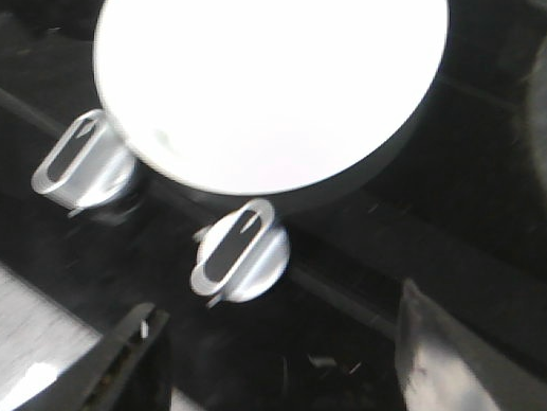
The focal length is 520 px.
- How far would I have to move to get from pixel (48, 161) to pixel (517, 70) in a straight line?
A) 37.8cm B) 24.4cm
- B
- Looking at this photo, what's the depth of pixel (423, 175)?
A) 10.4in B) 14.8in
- A
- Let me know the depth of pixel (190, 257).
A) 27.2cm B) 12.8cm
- A
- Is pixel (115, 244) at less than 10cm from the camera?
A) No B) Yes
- A
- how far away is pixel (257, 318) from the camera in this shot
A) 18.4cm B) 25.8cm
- B
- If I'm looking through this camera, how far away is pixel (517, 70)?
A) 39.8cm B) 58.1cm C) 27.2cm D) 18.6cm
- C
